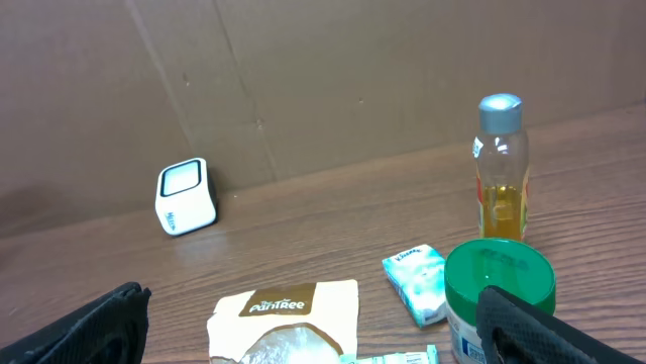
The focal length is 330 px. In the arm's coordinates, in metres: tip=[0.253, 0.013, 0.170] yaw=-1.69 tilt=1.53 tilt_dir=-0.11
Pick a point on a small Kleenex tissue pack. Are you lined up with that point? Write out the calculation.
Small Kleenex tissue pack: pixel (414, 268)
Spot straight below the gripper: below the image
Offset right in the image ≈ 0.051 m
Offset up in the image ≈ 0.171 m
Image right, in the arm's axes = (cos(yaw), sin(yaw)) = (cos(-1.69), sin(-1.69)) = (-0.119, -0.993)
Image up, in the arm's axes = (-sin(yaw), cos(yaw)) = (0.993, -0.119)
Move = offset right × image right + offset up × image up = 0.051 × (-0.119, -0.993) + 0.171 × (0.993, -0.119) = (0.164, -0.071) m
Target = tip + move = (0.253, 0.013) + (0.164, -0.071) = (0.417, -0.058) m
Length of the move = √(0.164² + (-0.071)²) = 0.179 m
Lined up (within 0.02 m)? 0.179 ≥ 0.02, so no
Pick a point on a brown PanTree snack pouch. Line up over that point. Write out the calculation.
Brown PanTree snack pouch: pixel (286, 325)
Spot straight below the gripper: below the image
Offset right in the image ≈ -0.072 m
Offset up in the image ≈ 0.129 m
Image right, in the arm's axes = (cos(yaw), sin(yaw)) = (cos(-1.69), sin(-1.69)) = (-0.119, -0.993)
Image up, in the arm's axes = (-sin(yaw), cos(yaw)) = (0.993, -0.119)
Move = offset right × image right + offset up × image up = -0.072 × (-0.119, -0.993) + 0.129 × (0.993, -0.119) = (0.137, 0.056) m
Target = tip + move = (0.253, 0.013) + (0.137, 0.056) = (0.390, 0.069) m
Length of the move = √(0.137² + 0.056²) = 0.148 m
Lined up already (within 0.02 m)? 0.148 ≥ 0.02, so no
